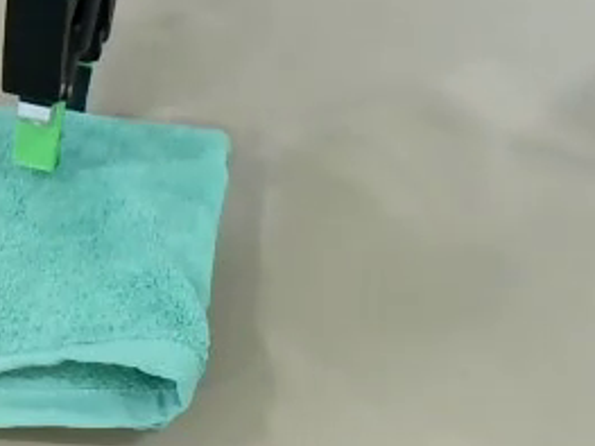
Judging from the image, how far is the spot at (265, 109) from the spot at (485, 207)?
(a) 11.8 in (b) 5.6 in
Answer: (b) 5.6 in
Find the distance between the spot at (390, 331) and the camera.
(a) 16.0 in (b) 9.5 in
Answer: (a) 16.0 in
camera to the spot at (139, 170) distance pls
(a) 17.3 in (b) 6.3 in (c) 10.5 in
Answer: (a) 17.3 in
